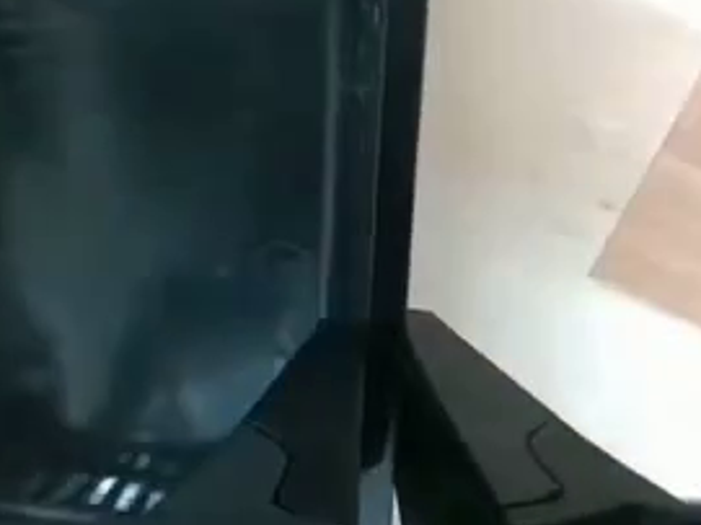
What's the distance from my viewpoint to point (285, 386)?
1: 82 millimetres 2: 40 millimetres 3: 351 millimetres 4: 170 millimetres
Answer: 1
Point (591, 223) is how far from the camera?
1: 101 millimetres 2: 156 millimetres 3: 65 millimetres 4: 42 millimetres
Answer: 2
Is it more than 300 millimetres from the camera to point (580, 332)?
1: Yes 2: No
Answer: 2
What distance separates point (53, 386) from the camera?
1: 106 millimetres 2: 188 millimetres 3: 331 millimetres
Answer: 2
